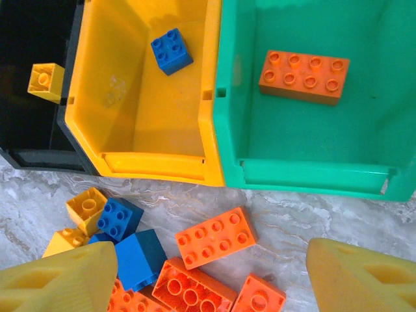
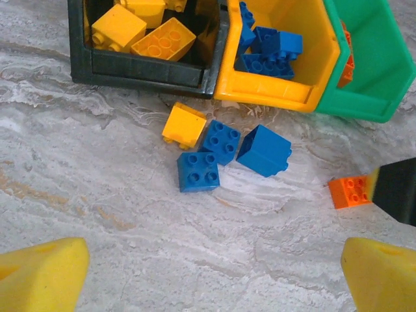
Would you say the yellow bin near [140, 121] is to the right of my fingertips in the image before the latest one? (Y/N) N
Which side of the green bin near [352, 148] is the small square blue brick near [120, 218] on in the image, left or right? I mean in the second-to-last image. left
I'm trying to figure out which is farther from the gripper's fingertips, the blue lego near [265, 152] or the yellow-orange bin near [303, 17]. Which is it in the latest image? the yellow-orange bin
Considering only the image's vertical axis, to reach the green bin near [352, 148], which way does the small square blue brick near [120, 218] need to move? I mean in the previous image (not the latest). up
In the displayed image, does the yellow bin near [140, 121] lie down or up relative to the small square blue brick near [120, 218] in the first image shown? up
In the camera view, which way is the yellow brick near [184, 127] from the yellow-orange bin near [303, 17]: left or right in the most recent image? left
